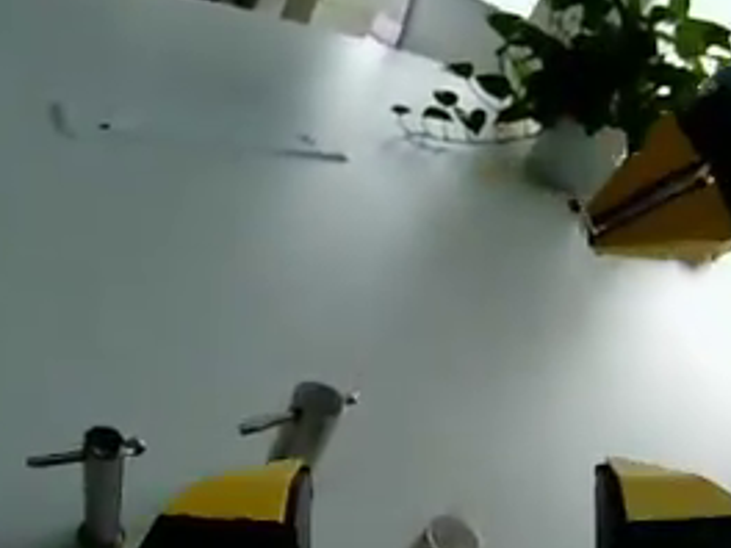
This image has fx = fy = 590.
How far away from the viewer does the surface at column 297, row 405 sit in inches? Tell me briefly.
Looks like 8.2 inches.
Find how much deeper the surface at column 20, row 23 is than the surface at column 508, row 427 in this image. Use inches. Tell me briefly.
By about 8.1 inches.
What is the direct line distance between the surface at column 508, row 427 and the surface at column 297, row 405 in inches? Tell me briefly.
Just about 7.1 inches.
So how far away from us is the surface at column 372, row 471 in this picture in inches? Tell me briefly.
11.0 inches.
